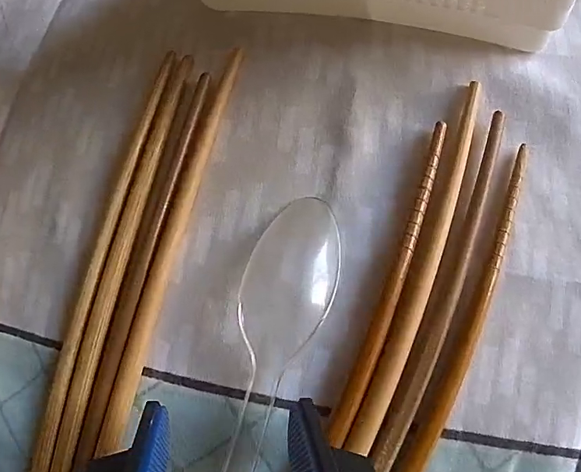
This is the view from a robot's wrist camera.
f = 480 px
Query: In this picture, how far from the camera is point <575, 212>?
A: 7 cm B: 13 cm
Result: B: 13 cm
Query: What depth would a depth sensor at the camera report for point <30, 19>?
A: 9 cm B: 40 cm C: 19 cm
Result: C: 19 cm
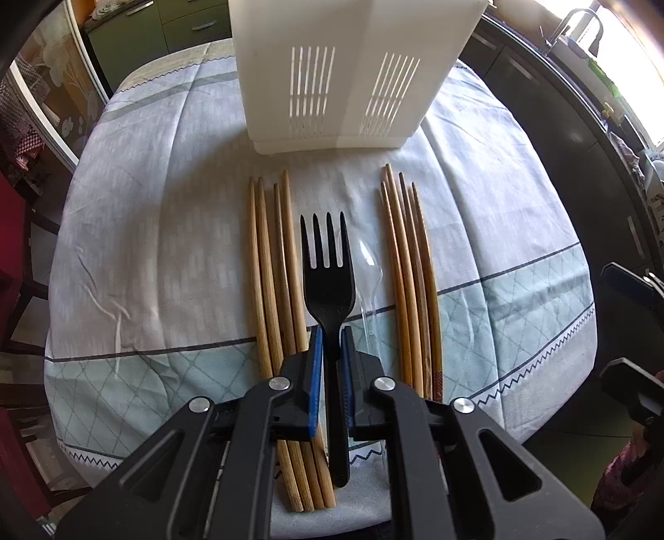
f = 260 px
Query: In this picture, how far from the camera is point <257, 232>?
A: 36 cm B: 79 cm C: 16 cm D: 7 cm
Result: C: 16 cm
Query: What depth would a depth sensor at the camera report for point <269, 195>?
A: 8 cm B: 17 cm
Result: B: 17 cm
